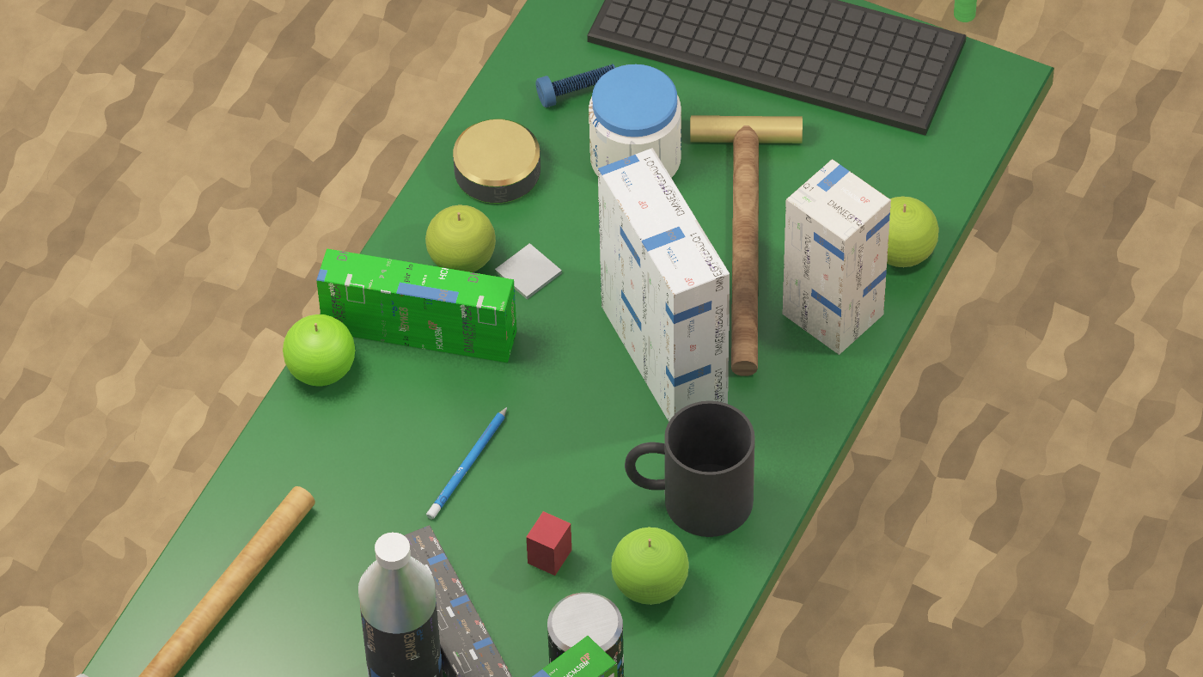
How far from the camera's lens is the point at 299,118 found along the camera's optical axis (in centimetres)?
516.0

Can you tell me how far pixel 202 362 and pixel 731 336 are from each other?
1.187m

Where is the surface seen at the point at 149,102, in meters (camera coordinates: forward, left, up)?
(5.179, 0.568, 0.297)

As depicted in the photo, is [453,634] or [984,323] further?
[984,323]

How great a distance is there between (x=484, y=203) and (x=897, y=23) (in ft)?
1.521

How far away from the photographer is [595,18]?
4155 millimetres

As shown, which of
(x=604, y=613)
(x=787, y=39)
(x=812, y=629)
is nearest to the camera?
(x=604, y=613)

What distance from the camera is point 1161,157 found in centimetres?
510.0

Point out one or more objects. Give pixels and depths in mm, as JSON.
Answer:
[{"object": "pen", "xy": [466, 465], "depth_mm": 3838}]

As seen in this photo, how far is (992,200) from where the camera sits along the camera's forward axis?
5.064 m

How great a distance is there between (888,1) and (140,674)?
1895mm

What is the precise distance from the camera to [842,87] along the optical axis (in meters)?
4.091

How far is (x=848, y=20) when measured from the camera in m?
4.143

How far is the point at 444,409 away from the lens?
3.887m

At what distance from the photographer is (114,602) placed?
4737 mm

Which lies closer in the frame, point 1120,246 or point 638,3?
point 638,3

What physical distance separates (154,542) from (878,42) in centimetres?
116.4

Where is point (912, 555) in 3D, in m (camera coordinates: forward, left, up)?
(4.757, -0.359, -0.251)
